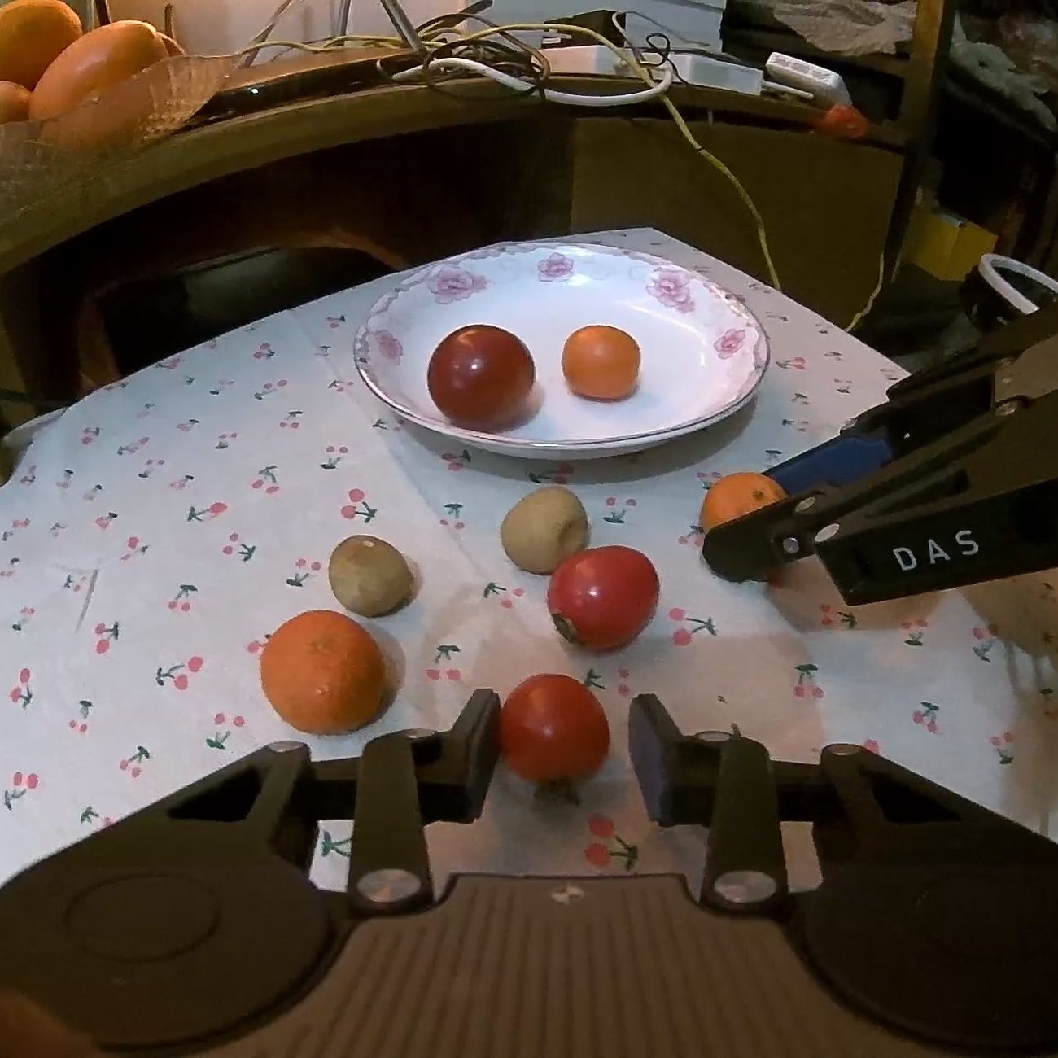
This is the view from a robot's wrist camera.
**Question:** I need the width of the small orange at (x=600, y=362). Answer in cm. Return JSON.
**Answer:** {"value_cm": 3.4}

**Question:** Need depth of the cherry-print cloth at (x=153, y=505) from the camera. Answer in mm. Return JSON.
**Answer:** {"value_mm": 219}

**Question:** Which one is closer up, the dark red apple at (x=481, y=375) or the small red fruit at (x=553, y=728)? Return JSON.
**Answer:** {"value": "small red fruit"}

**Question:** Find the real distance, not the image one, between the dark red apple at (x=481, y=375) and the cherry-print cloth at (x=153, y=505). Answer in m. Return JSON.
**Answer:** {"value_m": 0.154}

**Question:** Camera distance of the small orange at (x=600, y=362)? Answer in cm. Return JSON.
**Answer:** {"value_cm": 24.2}

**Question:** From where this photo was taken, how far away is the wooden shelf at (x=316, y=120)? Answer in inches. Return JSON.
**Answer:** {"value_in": 9.8}

